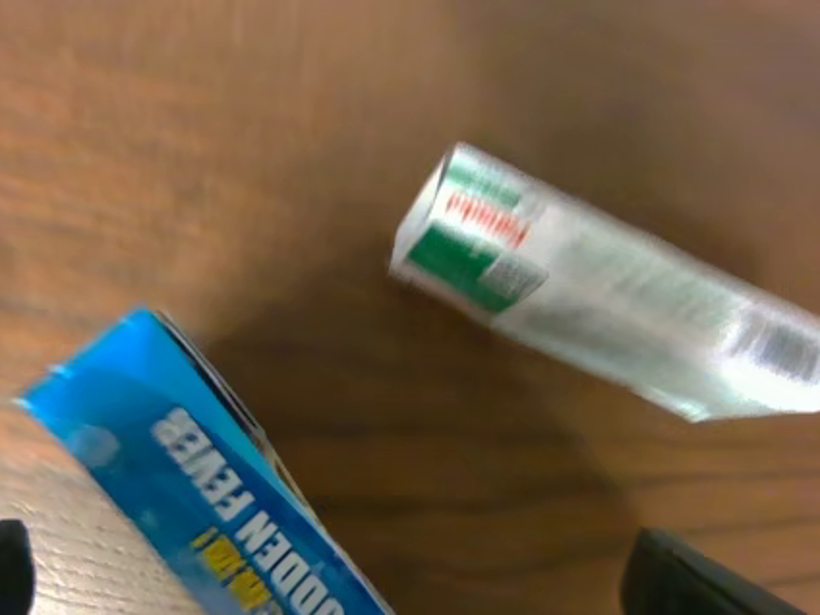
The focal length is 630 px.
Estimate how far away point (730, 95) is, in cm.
23.5
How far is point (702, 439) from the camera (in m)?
0.22
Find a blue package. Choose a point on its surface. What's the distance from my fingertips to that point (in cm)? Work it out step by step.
Where the fingertips would meet: pixel (325, 576), depth ≈ 9.5 cm
Blue package: pixel (136, 405), depth ≈ 9.8 cm
Ahead = object depth − fingertip depth = 9.8 − 9.5 = 0.3 cm
Right of the fingertips ≈ -3.0 cm
Down from the fingertips ≈ -2.6 cm
Total distance = √(ahead² + right² + down²) = √(0.3² + (-3.0)² + (-2.6)²) = 4.0 cm
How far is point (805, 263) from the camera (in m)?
0.23
